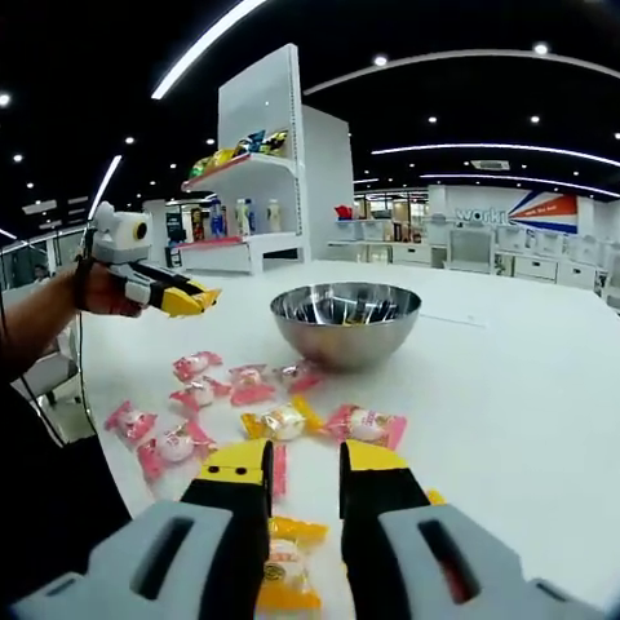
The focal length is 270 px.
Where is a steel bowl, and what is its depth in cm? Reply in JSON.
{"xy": [344, 326], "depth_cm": 27.0}
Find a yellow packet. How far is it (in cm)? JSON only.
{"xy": [284, 423], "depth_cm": 23.7}
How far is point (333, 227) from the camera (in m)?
3.166
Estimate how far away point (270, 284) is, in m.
0.930
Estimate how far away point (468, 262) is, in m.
2.030
